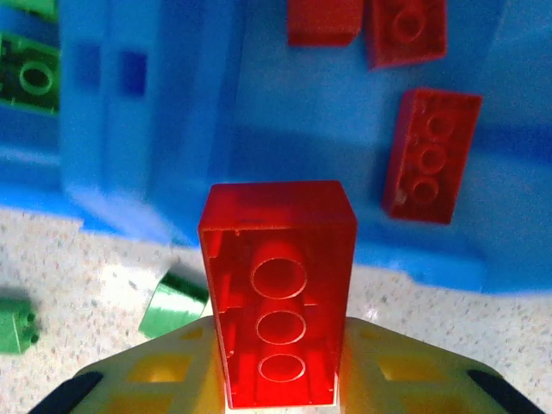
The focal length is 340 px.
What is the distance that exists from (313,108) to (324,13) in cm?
4.9

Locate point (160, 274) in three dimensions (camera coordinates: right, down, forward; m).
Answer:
(-0.074, 0.041, 0.215)

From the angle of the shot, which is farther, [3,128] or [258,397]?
[3,128]

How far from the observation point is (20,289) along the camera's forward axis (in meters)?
0.22

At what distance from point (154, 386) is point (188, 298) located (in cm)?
14.8

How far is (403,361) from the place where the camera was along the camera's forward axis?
7.0cm

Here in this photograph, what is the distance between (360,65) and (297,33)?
0.04 m

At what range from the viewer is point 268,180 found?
0.19m

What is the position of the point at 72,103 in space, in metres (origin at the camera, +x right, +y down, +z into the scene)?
(-0.048, -0.025, 0.079)

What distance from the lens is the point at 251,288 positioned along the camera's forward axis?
76 mm

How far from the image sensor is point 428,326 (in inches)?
8.58

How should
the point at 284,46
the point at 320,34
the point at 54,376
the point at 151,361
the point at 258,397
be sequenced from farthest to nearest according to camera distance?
the point at 54,376, the point at 284,46, the point at 320,34, the point at 258,397, the point at 151,361

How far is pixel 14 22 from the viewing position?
0.17m

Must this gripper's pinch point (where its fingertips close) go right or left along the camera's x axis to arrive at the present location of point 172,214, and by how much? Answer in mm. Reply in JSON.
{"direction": "left", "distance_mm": 37}

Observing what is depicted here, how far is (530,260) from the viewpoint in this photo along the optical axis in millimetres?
124

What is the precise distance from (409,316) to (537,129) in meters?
0.13

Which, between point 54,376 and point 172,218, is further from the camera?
point 54,376

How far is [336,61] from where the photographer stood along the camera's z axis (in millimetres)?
175

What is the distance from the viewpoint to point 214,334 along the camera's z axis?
3.12 inches

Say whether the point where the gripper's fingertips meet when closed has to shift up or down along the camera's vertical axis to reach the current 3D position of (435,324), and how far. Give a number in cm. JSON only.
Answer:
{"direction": "down", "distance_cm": 4.0}

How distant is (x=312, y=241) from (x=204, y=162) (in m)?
0.09

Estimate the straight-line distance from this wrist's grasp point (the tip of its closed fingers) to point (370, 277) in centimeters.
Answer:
13.0

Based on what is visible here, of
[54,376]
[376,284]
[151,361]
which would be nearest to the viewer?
[151,361]

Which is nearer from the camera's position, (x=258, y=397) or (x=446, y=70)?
(x=258, y=397)

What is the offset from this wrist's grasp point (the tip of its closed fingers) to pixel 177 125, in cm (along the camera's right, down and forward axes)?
(-3.3, -6.1, 1.3)

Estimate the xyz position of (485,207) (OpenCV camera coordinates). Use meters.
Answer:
(0.094, -0.001, 0.151)
